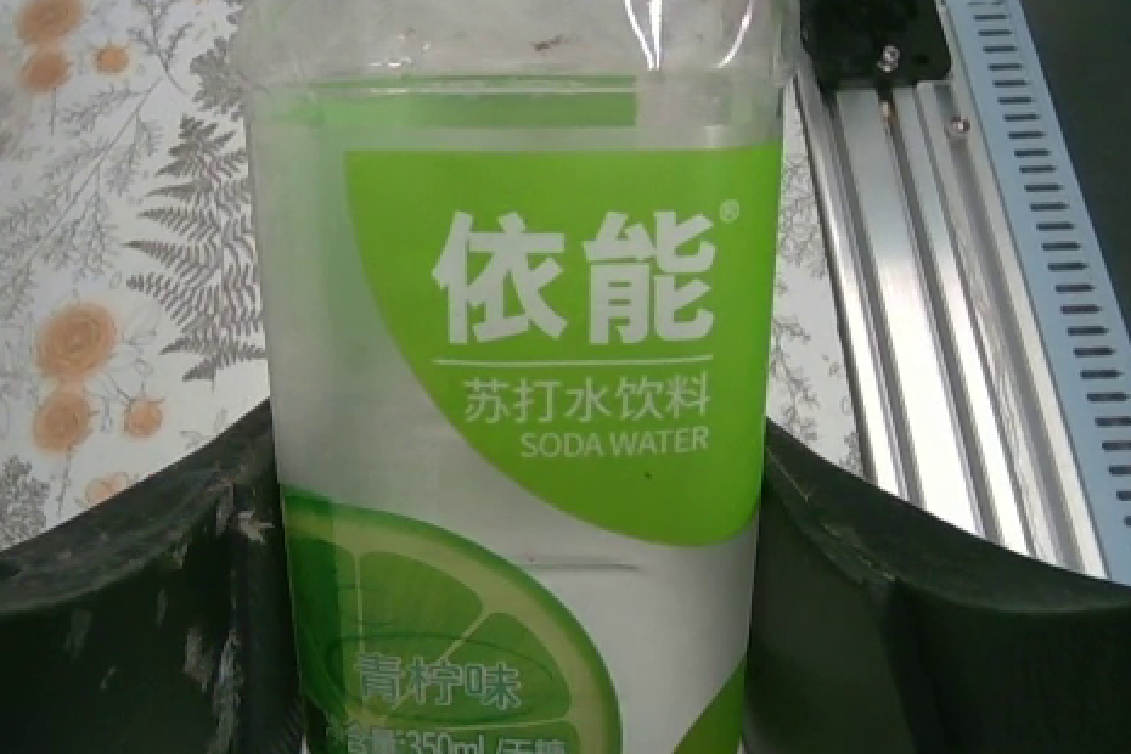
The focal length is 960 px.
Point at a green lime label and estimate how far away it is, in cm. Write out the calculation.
Position in the image: (451, 677)
Opposite edges: (297, 638), (600, 660)
Apparent size = sqrt((600 - 297)**2 + (660 - 638)**2) = 304 px
True size ~ 3.3 cm
Distance from the camera = focal length * true size / apparent size = 960 * 3.3 / 304 = 10.4 cm
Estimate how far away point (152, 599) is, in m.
0.075
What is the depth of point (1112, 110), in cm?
49.8
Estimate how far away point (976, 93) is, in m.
0.505
